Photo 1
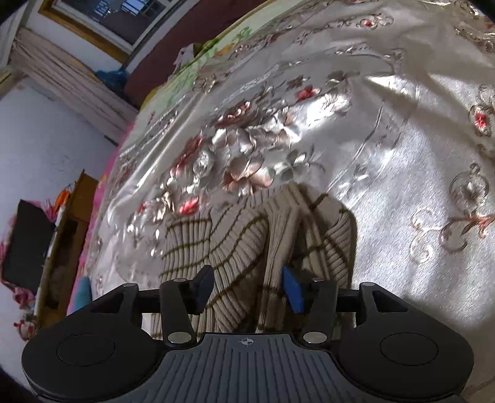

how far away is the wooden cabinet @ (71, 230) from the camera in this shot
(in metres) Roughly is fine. 1.23
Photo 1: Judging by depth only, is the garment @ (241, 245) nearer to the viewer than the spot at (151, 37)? Yes.
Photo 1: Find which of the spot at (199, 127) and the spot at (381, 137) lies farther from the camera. spot at (199, 127)
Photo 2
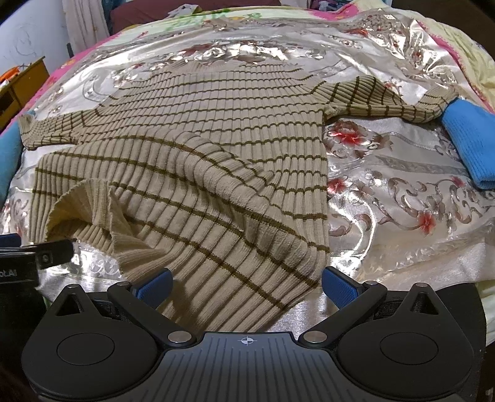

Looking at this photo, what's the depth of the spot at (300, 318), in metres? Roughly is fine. 0.15
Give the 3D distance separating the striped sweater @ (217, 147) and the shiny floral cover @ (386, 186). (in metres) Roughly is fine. 0.17
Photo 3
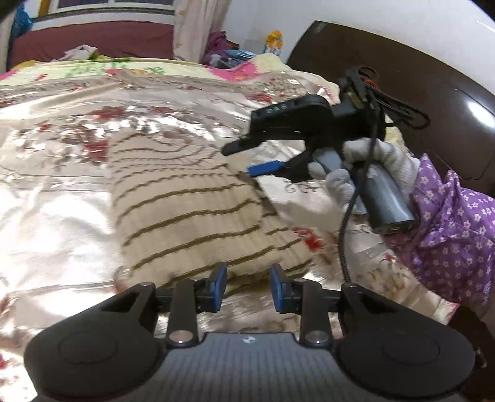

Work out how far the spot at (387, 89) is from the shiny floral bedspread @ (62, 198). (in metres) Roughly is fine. 1.27
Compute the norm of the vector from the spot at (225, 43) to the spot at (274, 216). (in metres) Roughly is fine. 2.05
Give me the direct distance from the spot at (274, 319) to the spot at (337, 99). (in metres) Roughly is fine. 0.80
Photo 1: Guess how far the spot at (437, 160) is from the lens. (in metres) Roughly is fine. 0.13
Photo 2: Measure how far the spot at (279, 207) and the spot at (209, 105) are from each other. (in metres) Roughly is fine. 0.20
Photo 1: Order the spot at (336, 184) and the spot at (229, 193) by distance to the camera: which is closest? spot at (336, 184)
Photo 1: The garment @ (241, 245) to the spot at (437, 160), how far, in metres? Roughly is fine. 0.18
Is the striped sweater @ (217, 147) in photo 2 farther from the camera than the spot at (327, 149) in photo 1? No.
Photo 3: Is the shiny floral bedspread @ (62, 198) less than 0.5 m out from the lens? Yes.
